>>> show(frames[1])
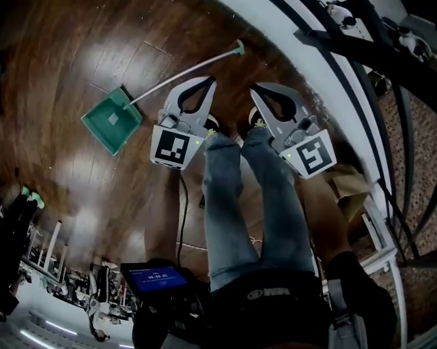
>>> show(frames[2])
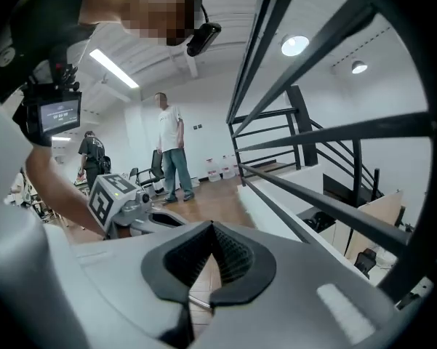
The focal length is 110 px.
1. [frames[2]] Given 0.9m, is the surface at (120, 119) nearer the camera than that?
nope
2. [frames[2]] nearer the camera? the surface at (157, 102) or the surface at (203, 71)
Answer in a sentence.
The nearer one is the surface at (157, 102).
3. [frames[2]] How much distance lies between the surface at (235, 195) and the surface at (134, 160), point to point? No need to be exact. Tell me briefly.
Approximately 2.6m.
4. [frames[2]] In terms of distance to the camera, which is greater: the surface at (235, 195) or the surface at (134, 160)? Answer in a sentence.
The surface at (134, 160) is further away.
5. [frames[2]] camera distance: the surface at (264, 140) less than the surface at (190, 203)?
nope
